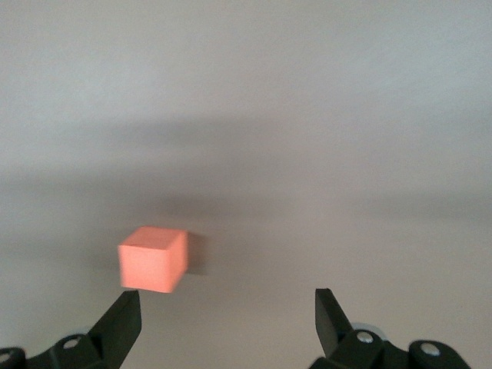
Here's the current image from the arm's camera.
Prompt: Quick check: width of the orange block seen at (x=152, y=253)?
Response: 9.3 cm

